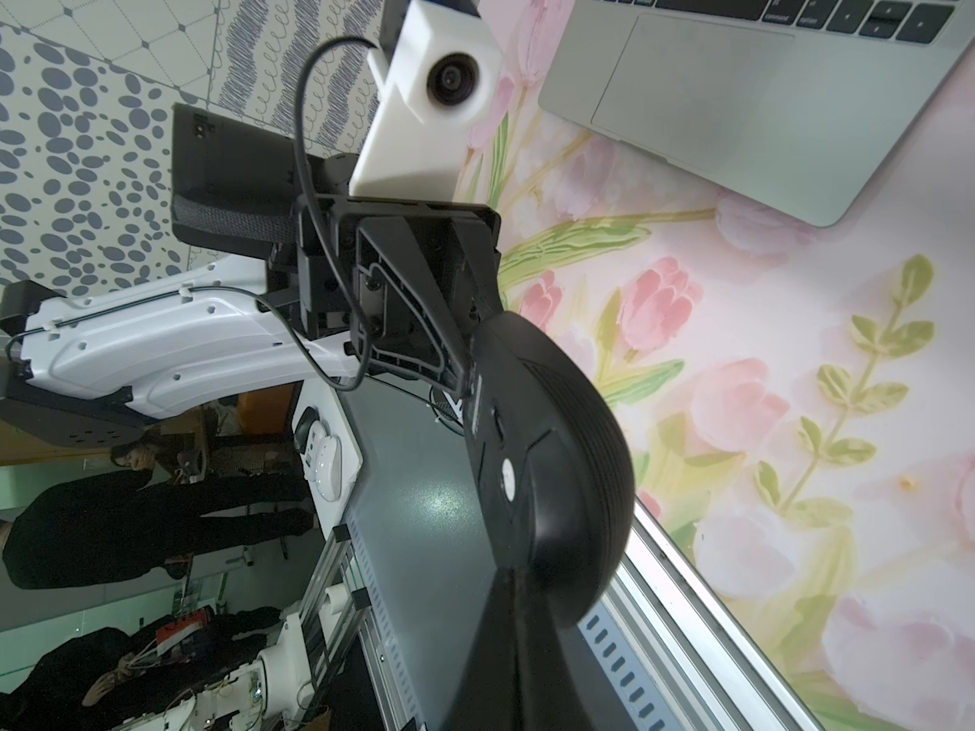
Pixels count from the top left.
left/right distance from the fingertips to the laptop
I need it in inches.
right: 6.8

Report the distance the laptop lies ahead of the fingertips along the gripper's heading. I need it in inches. Digits only.
10.0

camera image wise should i go up or down to be aiming at the laptop
up

